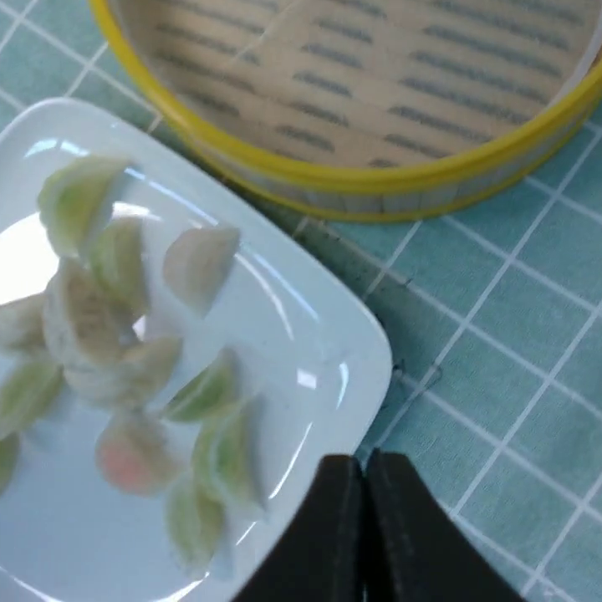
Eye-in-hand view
**Please compare the steamer basket @ (298, 176) and the white plate @ (67, 542) and say which is nearer to the camera.**
steamer basket

**Looking at this picture, how long is the pale green dumpling @ (74, 191) (meters)? Just the number.**
0.048

